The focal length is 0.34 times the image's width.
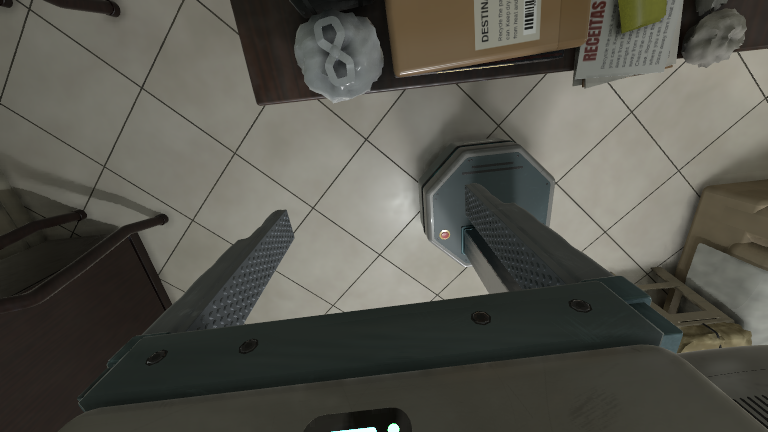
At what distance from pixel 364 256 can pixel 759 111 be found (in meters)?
2.050

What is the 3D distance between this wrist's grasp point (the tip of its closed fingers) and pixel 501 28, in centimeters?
44.1

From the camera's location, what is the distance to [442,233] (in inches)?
48.86

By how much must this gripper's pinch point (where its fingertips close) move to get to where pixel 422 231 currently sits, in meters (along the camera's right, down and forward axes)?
(0.214, 0.087, 1.325)

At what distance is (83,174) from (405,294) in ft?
5.714

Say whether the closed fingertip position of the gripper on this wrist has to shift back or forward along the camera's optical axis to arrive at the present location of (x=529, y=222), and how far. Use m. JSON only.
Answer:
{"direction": "back", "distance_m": 0.073}

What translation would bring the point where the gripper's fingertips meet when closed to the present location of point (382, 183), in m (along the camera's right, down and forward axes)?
(-0.003, -0.161, 1.217)

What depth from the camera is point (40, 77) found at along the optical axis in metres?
1.203

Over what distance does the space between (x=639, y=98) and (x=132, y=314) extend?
265.0 centimetres

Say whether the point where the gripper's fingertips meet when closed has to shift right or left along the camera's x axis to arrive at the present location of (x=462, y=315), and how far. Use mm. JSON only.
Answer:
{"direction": "right", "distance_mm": 25}

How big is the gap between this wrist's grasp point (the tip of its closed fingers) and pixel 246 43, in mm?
500

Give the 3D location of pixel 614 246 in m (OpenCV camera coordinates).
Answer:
(1.310, 0.173, 1.607)

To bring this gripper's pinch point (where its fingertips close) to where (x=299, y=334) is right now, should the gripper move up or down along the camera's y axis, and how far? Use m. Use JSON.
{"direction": "down", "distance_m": 0.033}

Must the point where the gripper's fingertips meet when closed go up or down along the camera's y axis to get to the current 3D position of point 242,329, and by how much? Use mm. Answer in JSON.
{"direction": "down", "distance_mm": 34}

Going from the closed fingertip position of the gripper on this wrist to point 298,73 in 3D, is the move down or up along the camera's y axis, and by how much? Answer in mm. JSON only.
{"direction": "up", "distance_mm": 267}

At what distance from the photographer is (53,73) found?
1.199m

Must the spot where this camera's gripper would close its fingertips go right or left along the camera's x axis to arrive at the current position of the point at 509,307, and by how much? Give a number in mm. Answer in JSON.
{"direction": "right", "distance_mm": 37}

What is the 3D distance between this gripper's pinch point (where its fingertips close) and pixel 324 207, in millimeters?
1292

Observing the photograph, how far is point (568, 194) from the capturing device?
4.855 feet

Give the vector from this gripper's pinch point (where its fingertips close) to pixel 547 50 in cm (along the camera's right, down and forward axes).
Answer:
(28.2, -27.8, 27.1)
